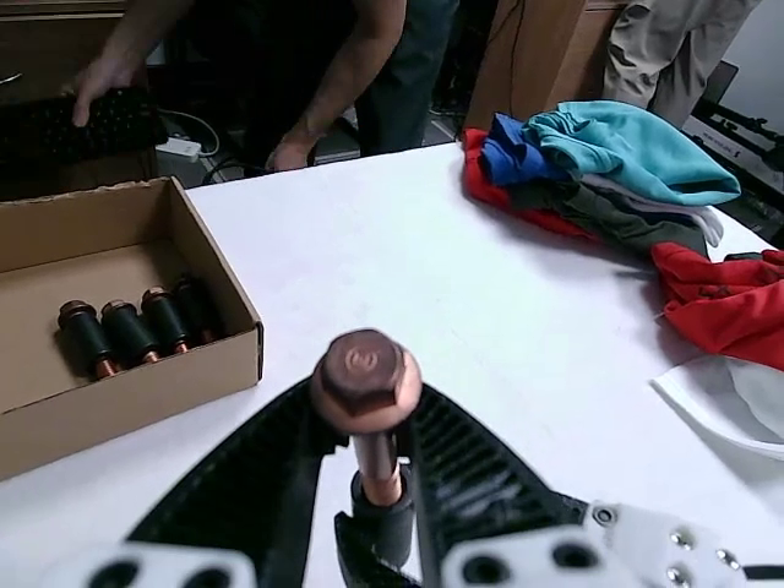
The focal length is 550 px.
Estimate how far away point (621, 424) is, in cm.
37.3
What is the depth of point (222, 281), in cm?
35.2
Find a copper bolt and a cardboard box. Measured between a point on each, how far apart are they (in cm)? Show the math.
Copper bolt: at (365, 382), depth ≈ 11.1 cm
Cardboard box: at (99, 245), depth ≈ 40.9 cm
Offset in the image plane ≈ 21.7 cm
Depth offset = 40.9 - 11.1 = 29.8 cm
Distance = √(offset in the image plane² + depth offset²) = √(21.7² + 29.8²) = 36.9 cm
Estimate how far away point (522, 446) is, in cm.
34.7
